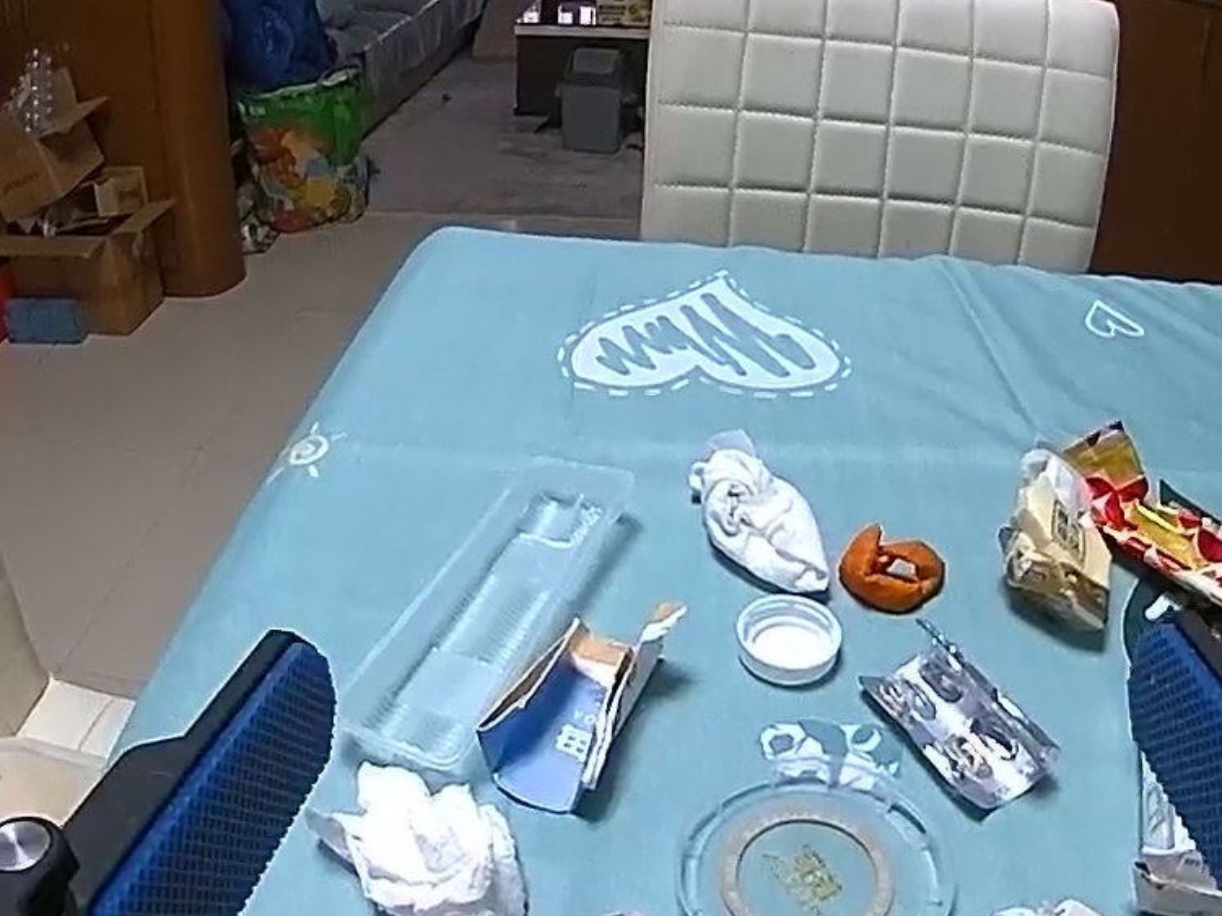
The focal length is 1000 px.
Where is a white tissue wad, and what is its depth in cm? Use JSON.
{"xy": [436, 861], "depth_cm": 25.5}
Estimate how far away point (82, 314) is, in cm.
202.1
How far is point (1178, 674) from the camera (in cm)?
10.0
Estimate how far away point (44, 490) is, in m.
1.548
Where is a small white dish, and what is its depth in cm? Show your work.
Pixel: (789, 640)
Opposite edges: (737, 640), (840, 640)
Apparent span = 840 - 737 = 103 px
Actual span ≈ 4.1 cm
Depth = focal length * actual span / apparent span = 1000 * 4.1 / 103 = 39.8 cm
